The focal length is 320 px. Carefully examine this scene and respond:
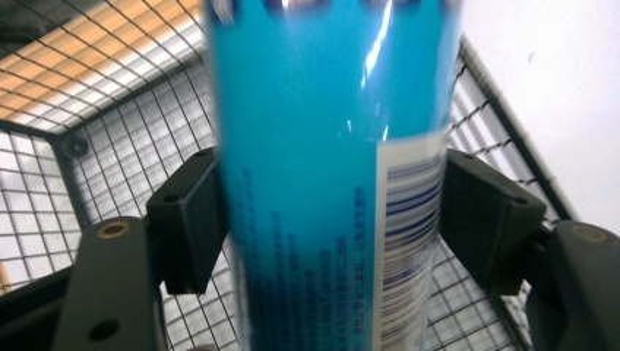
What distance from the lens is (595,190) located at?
172mm

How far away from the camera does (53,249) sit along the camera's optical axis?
0.198 metres

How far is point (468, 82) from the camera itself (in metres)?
0.186

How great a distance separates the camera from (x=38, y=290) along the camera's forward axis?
0.065 meters

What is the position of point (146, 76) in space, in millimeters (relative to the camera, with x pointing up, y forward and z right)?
(66, 211, -109)

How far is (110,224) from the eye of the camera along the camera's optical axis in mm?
72

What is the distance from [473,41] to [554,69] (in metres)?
0.048

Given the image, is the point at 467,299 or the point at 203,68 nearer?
the point at 467,299

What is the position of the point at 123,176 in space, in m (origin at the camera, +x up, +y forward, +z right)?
(0.000, 0.211, -0.125)

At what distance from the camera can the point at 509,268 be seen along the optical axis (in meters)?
0.077

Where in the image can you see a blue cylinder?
(332, 176)

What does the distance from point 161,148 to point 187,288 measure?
0.156m

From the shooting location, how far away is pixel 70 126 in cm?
21.9

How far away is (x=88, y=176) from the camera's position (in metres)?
0.214

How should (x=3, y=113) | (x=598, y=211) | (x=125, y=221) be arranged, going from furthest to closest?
(x=3, y=113), (x=598, y=211), (x=125, y=221)

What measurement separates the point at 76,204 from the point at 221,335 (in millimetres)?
131

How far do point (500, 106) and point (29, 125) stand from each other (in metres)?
0.297

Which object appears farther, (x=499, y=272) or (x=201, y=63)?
(x=201, y=63)
